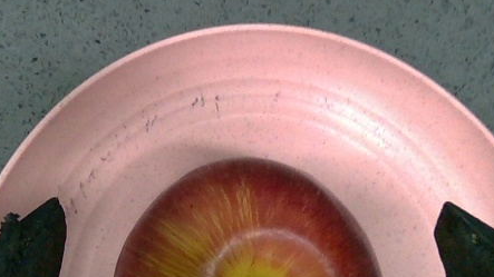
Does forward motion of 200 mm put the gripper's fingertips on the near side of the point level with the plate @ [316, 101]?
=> no
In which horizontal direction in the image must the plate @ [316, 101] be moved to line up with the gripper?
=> left
